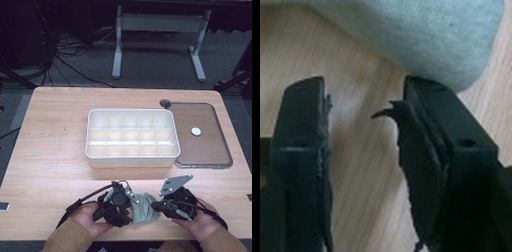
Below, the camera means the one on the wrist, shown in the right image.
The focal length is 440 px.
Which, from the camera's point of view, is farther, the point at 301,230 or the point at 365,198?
the point at 365,198

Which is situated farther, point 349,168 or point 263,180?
point 349,168

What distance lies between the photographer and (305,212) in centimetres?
7.5

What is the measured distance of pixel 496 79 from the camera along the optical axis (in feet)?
0.41

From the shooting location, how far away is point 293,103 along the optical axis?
87 millimetres

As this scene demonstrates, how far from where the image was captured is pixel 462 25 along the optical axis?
0.09 metres

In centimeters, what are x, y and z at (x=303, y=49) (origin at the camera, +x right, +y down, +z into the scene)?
(-2.1, -2.0, 11.0)

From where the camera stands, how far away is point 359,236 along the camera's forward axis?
0.11 metres

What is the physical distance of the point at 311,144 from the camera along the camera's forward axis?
0.07 meters

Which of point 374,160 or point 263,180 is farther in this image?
point 374,160

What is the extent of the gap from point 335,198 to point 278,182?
41 millimetres

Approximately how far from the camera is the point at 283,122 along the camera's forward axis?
0.264 ft

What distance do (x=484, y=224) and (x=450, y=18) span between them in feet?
0.13

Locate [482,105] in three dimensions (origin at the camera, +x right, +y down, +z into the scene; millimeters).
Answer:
(26, -6, 124)

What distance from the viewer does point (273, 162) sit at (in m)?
0.07

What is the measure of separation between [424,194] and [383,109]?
1.75 inches

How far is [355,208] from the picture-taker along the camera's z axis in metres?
0.11

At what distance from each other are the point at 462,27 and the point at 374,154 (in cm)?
4.2

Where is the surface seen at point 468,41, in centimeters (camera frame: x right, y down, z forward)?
(1.6, -1.7, 8.9)

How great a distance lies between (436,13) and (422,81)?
1.4 cm
